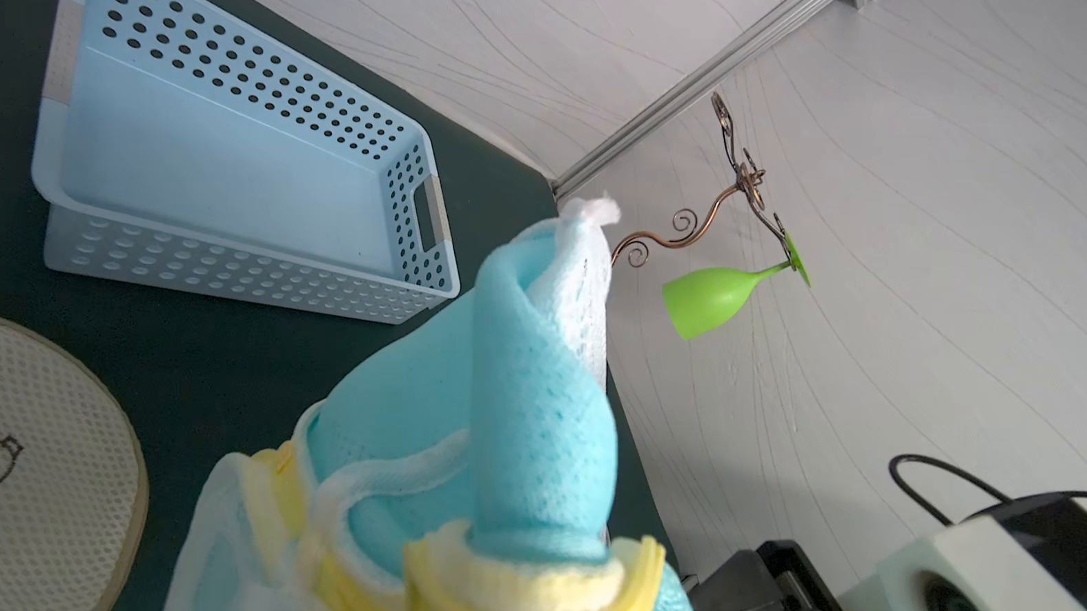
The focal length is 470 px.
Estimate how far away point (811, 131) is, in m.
0.72
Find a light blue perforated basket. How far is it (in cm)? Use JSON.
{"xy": [228, 174], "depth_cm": 40.8}
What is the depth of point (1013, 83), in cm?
58.5
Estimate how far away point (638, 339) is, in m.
0.85
